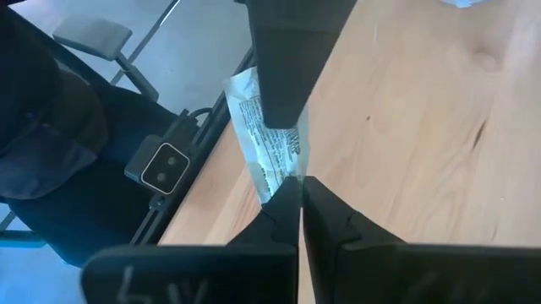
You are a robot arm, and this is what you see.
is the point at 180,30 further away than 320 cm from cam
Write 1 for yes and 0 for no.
0
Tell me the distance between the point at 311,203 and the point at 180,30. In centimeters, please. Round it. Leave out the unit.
198
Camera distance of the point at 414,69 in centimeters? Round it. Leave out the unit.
27
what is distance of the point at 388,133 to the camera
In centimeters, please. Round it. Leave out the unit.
25
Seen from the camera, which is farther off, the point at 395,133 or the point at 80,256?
point at 80,256
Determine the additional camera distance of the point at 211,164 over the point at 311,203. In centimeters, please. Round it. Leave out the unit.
21
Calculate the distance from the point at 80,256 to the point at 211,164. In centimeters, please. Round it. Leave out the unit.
49
